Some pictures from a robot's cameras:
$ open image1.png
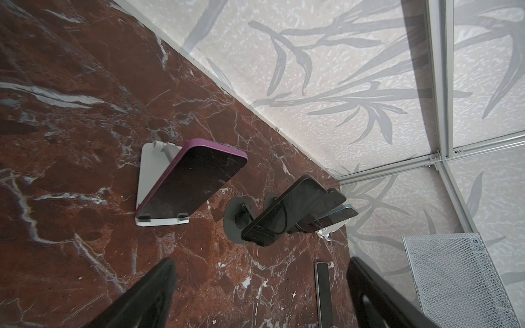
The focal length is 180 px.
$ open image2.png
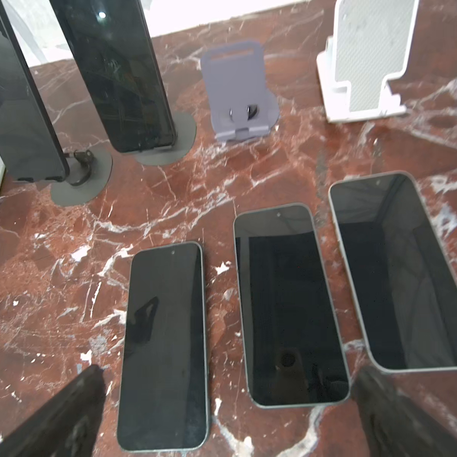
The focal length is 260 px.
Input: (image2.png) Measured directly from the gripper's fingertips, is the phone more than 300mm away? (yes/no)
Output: no
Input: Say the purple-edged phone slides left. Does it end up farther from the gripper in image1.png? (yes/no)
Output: yes
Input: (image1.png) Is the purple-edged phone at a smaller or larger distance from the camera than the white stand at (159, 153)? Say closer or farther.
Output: closer
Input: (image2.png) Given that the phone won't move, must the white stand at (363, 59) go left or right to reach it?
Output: left
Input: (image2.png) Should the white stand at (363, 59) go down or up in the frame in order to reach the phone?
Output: down
